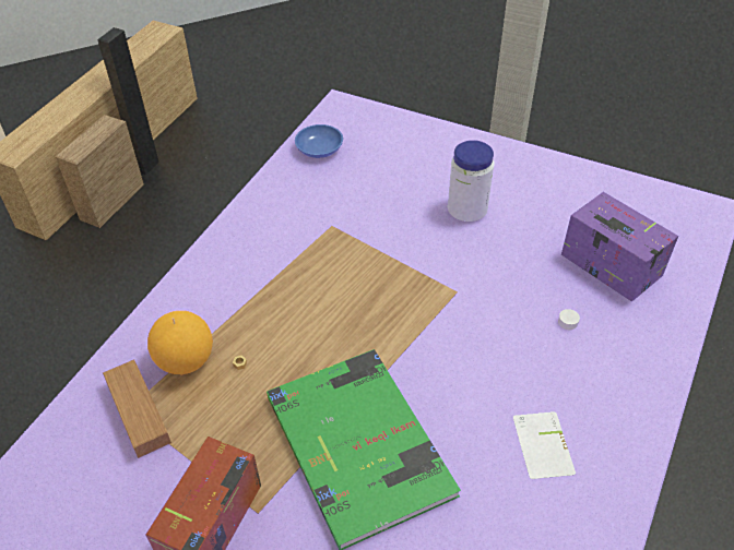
[INFO] 3D dist the cap located at [568, 319] to the block located at [137, 408] (centimeters): 57
[INFO] lens-to-block located at [137, 408] distance (centimeters): 96
[INFO] camera-to-book located at [360, 449] distance (centimeters): 94
[INFO] the book located at [360, 449] distance from point [570, 450] (centimeters): 25
[INFO] estimated depth of the jar located at [471, 180] (centimeters): 115
[INFO] the cap located at [568, 319] depth from viewpoint (centimeters): 107
